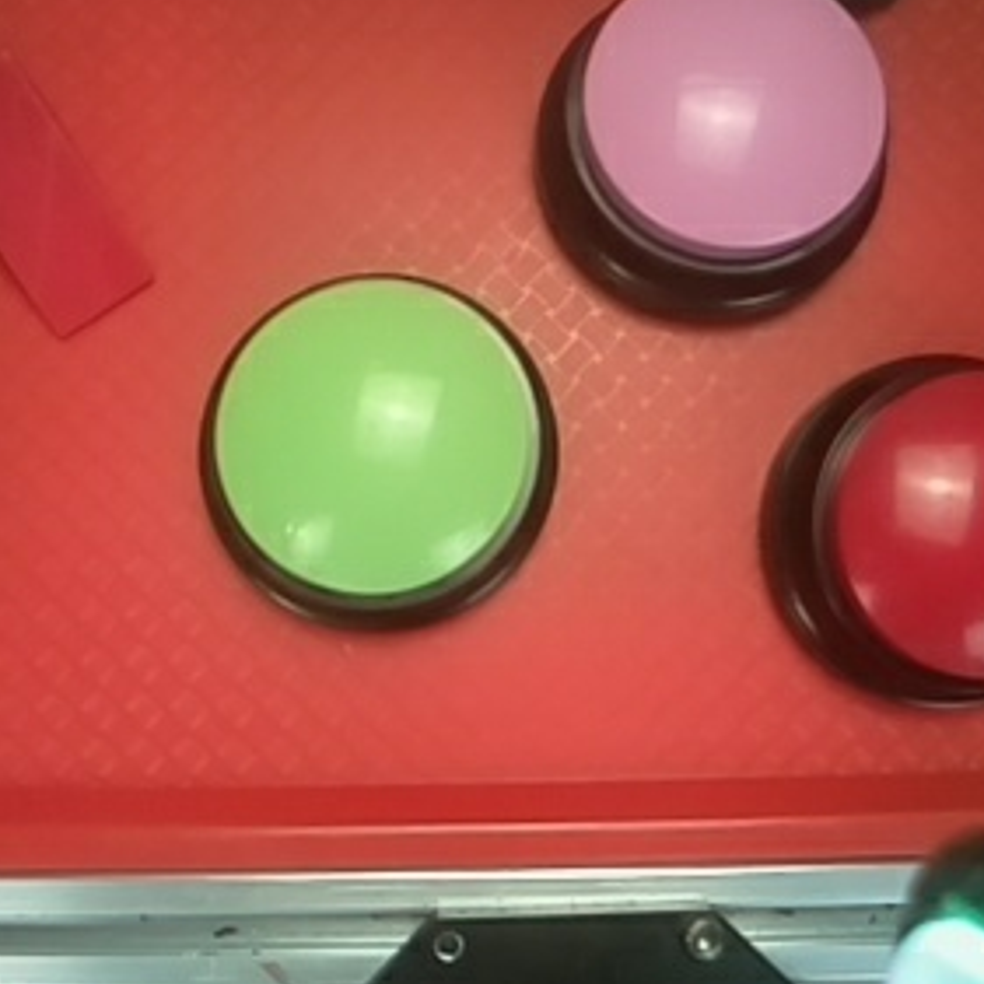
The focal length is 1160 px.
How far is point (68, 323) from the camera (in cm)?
28.2
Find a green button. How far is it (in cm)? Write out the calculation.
Pixel: (376, 442)
Endpoints: (262, 553), (492, 323)
Apparent size = √((492 - 262)² + (553 - 323)²) = 325 px
Physical size ≈ 7.1 cm
Depth = focal length · physical size / apparent size = 1160 · 7.1 / 325 = 25.3 cm
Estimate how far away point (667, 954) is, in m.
0.259
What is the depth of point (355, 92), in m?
0.287
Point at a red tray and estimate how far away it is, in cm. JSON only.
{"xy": [117, 733], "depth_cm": 28.4}
